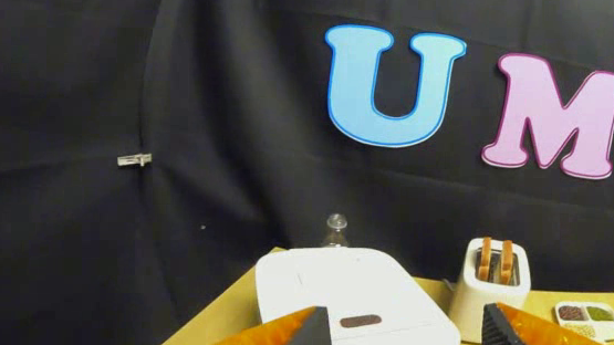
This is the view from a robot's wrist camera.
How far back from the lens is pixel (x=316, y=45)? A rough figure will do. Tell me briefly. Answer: About 82 centimeters.
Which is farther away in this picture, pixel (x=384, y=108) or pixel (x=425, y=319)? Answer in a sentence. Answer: That's pixel (x=384, y=108).
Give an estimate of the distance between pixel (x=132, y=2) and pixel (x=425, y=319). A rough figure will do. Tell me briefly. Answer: approx 102 centimeters
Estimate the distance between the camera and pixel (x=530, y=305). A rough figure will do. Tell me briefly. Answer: Approximately 63 centimeters.
